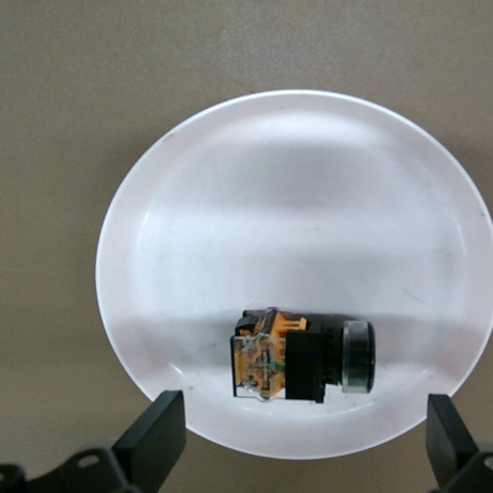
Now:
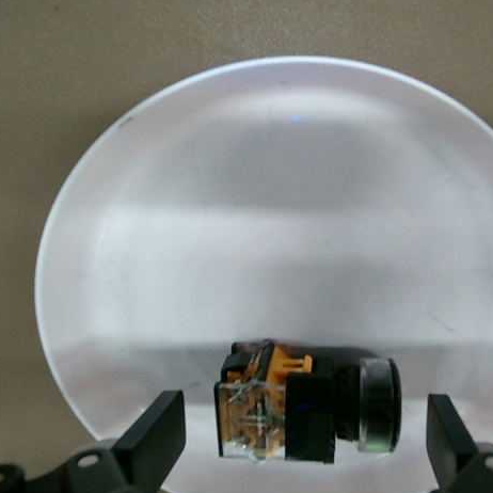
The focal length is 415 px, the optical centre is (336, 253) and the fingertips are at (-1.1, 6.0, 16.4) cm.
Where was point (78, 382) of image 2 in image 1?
[126, 340]
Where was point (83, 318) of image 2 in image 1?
[129, 289]
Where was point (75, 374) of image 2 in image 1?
[123, 333]
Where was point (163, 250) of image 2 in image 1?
[190, 236]
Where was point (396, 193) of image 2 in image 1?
[370, 191]
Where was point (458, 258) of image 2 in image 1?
[420, 241]
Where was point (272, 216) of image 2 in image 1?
[275, 209]
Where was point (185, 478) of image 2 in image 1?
[206, 421]
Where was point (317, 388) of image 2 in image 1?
[309, 342]
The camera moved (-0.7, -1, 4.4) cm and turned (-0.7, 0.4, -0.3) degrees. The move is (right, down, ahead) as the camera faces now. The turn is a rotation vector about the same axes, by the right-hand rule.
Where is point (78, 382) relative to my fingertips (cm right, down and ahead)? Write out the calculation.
Match in image 1: (126, 340)
Lens distortion: small
Without the rotation = (126, 340) rotated by (0.7, -0.4, 0.3) degrees = (122, 334)
Disparity in y = 334 − 382 = -48 px
Pixels from centre = 334 − 253 = 81 px
Depth = (focal length × move down − pixels from centre × move ahead) / disparity = (415 × (-1) − 81 × 4.4) / (-48) = (-415 − 356.4) / (-48) = -771.4 / (-48) = 16.1 cm
Right of the camera ≈ -10.2 cm
Down from the camera ≈ 5.1 cm
From the fingertips = (right, down, depth) − fingertips = (-10.2, 5.1, 16.1) − (-1.1, 6.0, 16.4) = (-9.1, -0.9, -0.3) cm
Between the fingers? no
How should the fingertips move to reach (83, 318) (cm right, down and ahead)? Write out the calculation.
Match in image 1: (129, 289)
Lens distortion: small
Without the rotation = (129, 289) rotated by (0.7, -0.4, 0.3) degrees = (125, 283)
Disparity in x = 125 − 83 = 42 px
Pixels from centre = 125 − 336 = -211 px
Depth = (focal length × move right − pixels from centre × move ahead) / disparity = (415 × (-0.7) − (-211) × 4.4) / 42 = (-290.5 − (-928.4)) / 42 = 637.9 / 42 = 15.2 cm
Right of the camera = (x − centre x) × depth / focal length = (83 − 336) × 15.2 / 415 = -9.3 cm
Down from the camera = (y − centre y) × depth / focal length = (318 − 253) × 15.2 / 415 = 2.4 cm
From the fingertips = (right, down, depth) − fingertips = (-9.3, 2.4, 15.2) − (-1.1, 6.0, 16.4) = (-8.2, -3.6, -1.2) cm
Between the fingers? no
